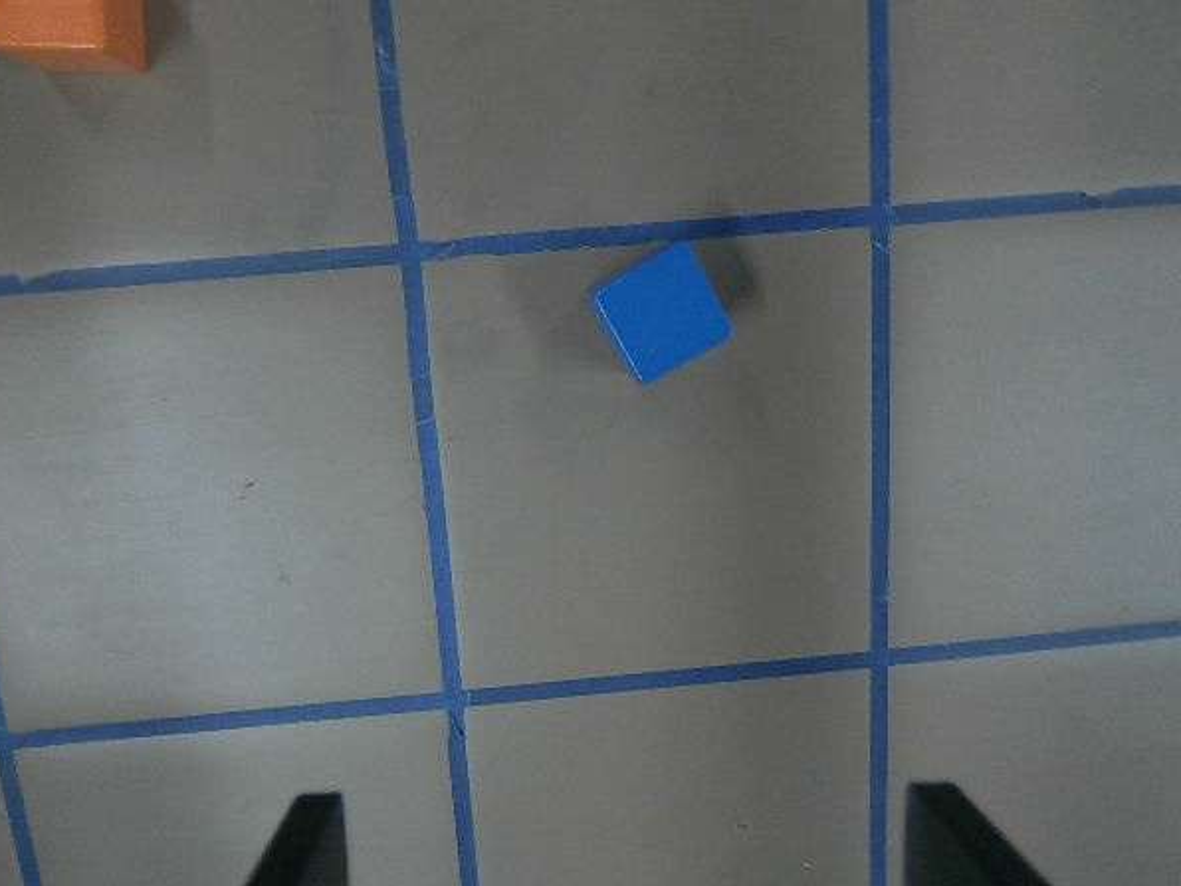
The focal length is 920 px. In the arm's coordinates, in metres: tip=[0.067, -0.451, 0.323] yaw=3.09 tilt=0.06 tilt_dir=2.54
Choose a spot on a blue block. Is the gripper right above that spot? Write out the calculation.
Blue block: at (662, 316)
Spot straight below the gripper: (543, 497)
Error right in the picture ≈ 0.054 m
Error up in the picture ≈ 0.091 m
Picture right, in the arm's axes = (cos(yaw), sin(yaw)) = (cos(3.09), sin(3.09)) = (-0.999, 0.052)
Picture up, in the arm's axes = (-sin(yaw), cos(yaw)) = (-0.052, -0.999)
Move = error right × picture right + error up × picture up = 0.054 × (-0.999, 0.052) + 0.091 × (-0.052, -0.999) = (-0.059, -0.088) m
Target = tip + move = (0.067, -0.451) + (-0.059, -0.088) = (0.008, -0.539) m
Length of the move = √((-0.059)² + (-0.088)²) = 0.106 m
Lined up (within 0.02 m)? 0.106 ≥ 0.02, so no
